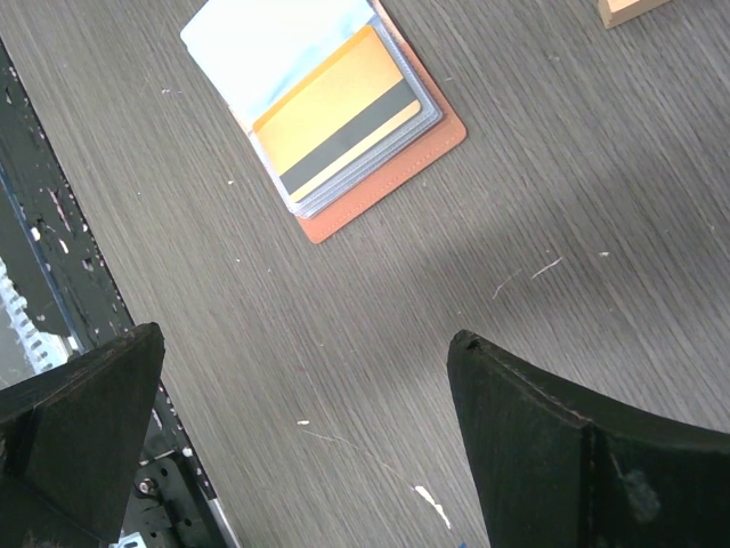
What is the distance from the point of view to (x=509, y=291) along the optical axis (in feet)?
0.848

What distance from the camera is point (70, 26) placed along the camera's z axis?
0.335 meters

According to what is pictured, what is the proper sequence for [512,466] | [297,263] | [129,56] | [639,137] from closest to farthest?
1. [512,466]
2. [639,137]
3. [297,263]
4. [129,56]

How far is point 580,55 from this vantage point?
0.770 feet

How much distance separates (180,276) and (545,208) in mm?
231

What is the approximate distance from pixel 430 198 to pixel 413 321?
68mm

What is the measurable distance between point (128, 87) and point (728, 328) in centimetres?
36.6

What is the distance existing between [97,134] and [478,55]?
26.4 centimetres

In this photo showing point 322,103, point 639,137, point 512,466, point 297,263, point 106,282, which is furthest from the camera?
point 106,282

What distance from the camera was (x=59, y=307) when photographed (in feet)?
1.216

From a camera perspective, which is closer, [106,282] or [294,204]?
[294,204]

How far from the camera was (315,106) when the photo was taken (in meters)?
0.265

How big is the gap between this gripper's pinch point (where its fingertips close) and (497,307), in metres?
0.142

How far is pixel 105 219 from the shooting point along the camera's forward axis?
13.63 inches

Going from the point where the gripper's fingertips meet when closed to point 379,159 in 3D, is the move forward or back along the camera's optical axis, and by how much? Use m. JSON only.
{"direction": "forward", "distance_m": 0.112}

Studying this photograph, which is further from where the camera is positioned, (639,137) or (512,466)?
(639,137)

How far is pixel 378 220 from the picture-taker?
27.6 cm

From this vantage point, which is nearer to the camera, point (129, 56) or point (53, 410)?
point (53, 410)

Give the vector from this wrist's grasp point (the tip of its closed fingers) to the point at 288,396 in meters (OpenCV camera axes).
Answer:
(-0.030, 0.058, 0.163)

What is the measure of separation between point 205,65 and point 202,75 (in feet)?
0.082

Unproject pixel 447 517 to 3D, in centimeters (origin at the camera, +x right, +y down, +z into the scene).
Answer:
(4.7, 13.9, 28.5)

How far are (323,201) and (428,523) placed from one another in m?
0.195

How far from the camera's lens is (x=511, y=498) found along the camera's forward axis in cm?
10.7

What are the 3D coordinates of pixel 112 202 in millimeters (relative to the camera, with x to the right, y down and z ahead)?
(-184, -52, 342)

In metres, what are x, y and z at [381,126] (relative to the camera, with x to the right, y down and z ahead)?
(0.008, -0.075, 0.255)

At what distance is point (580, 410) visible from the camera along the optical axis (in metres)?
0.089

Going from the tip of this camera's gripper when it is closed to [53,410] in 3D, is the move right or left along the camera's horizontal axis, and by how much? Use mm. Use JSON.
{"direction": "left", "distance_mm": 37}
